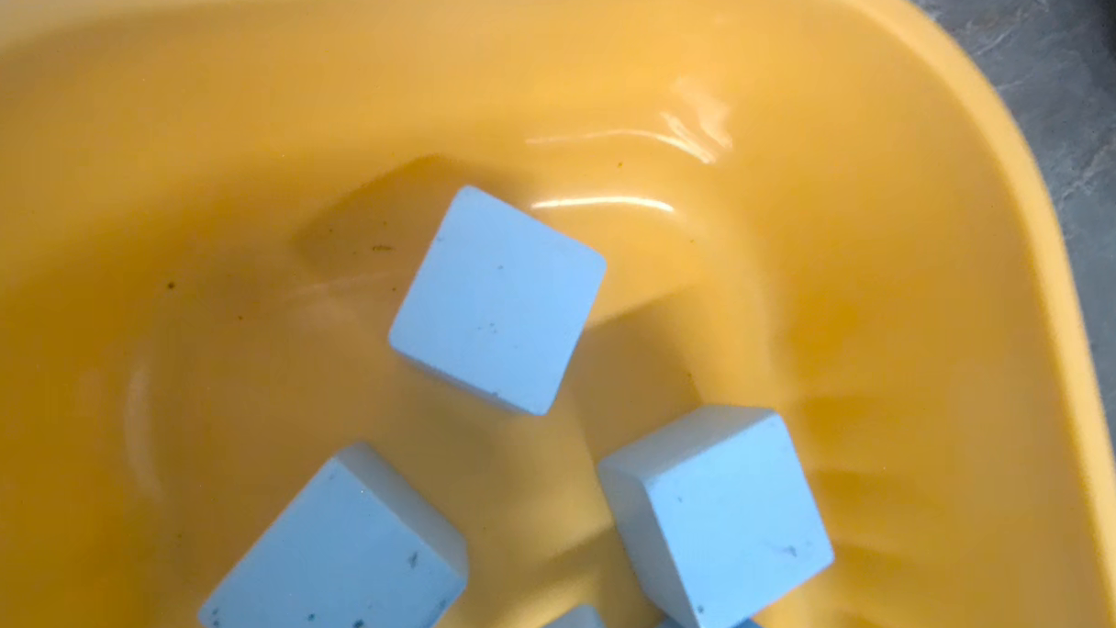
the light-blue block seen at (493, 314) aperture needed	2.9 cm.
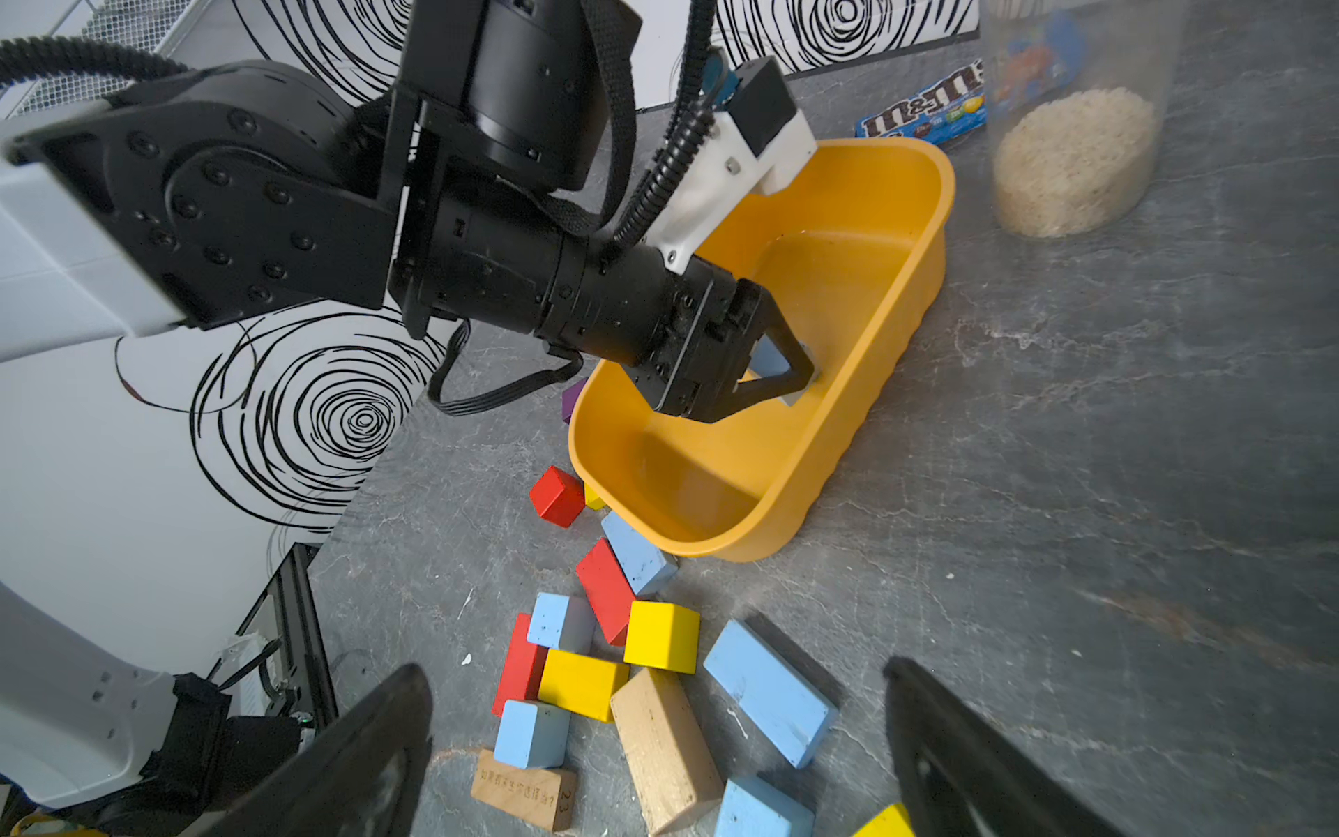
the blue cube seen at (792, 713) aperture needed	3.0 cm.
